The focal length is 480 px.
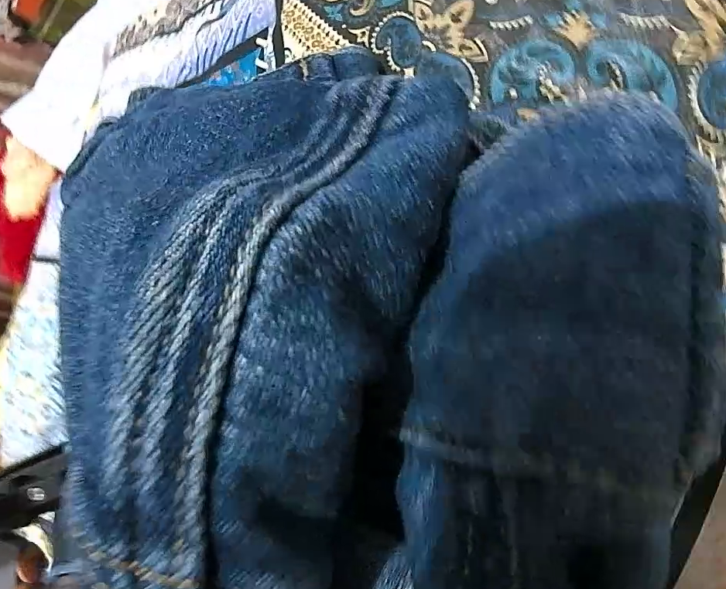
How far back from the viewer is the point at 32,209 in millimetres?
487

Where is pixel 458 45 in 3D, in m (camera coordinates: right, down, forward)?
(0.027, -0.070, 0.118)

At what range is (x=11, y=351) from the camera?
347 millimetres

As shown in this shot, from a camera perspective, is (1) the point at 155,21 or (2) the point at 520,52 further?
(1) the point at 155,21

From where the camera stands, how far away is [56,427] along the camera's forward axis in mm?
330

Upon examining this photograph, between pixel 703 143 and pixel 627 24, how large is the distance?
0.110 feet

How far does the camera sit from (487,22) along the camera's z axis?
110 mm

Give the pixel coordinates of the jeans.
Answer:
[378, 343]

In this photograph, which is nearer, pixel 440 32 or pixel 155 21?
pixel 440 32

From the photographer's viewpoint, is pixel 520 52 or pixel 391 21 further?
pixel 391 21

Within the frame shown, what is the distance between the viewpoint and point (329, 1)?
0.147 m

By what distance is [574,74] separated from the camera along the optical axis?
99mm

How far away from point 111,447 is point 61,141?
1.915ft

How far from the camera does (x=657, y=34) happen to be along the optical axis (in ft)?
0.274

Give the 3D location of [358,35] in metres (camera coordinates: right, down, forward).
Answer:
(0.000, -0.086, 0.140)

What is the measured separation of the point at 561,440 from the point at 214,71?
0.233 metres

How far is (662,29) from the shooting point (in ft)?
0.271

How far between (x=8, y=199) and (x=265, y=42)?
523mm
